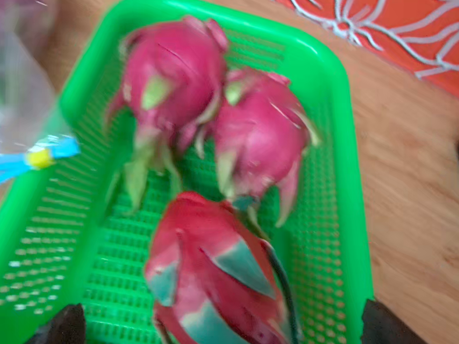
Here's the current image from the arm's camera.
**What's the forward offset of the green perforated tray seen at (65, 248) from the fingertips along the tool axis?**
12.9 cm.

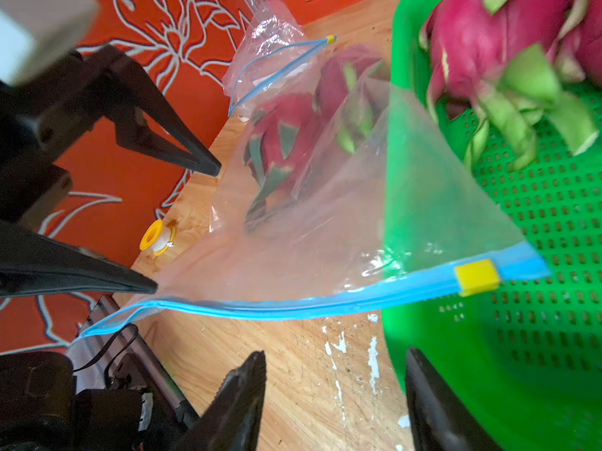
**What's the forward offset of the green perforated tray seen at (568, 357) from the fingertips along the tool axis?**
3.9 cm.

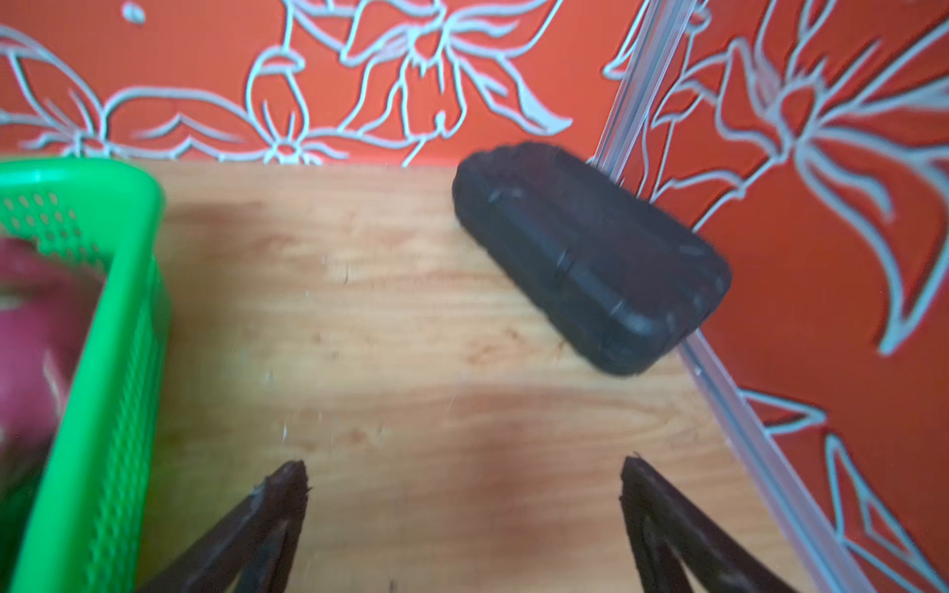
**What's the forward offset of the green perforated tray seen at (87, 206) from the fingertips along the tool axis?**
16.9 cm.

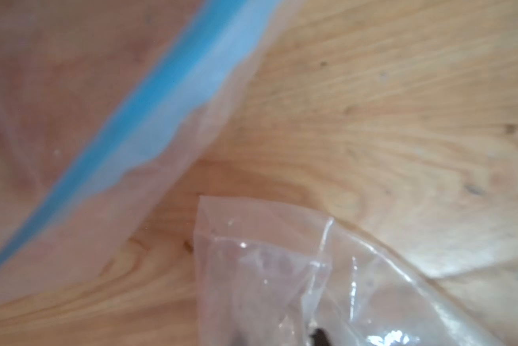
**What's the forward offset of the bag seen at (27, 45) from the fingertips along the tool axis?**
3.9 cm.

